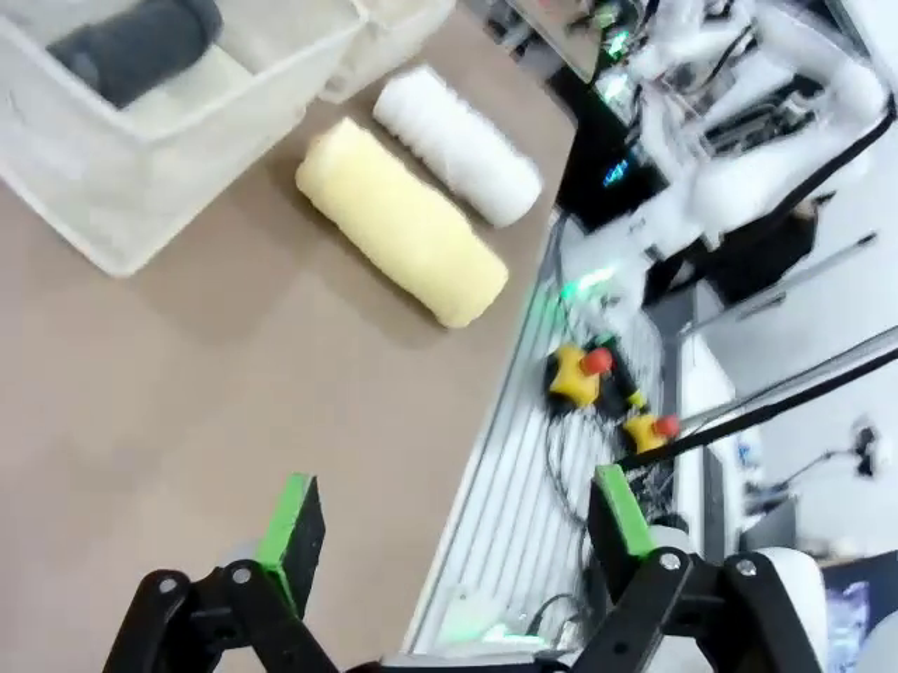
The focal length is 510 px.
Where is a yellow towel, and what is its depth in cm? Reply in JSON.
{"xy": [413, 232], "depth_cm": 42.6}
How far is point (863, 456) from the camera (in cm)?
100.9
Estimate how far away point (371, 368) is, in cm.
41.9
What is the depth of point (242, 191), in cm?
39.5
